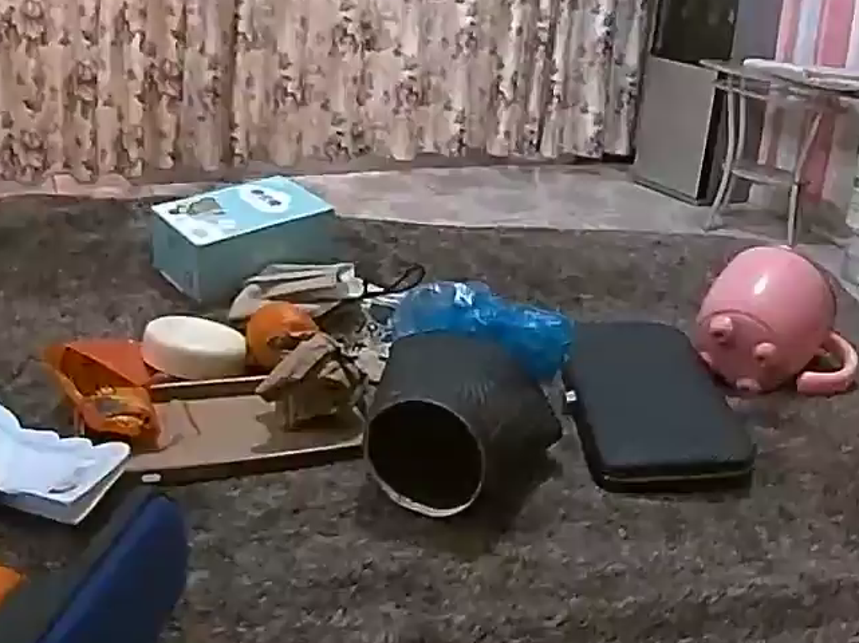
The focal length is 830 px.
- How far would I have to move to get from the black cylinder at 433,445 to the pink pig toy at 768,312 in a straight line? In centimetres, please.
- Roughly 21.9 centimetres.
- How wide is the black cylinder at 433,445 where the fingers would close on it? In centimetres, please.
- The black cylinder at 433,445: about 8.2 centimetres.
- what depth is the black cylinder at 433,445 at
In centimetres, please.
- I'd estimate 35.6 centimetres.
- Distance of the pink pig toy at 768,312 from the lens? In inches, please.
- Estimated at 18.4 inches.
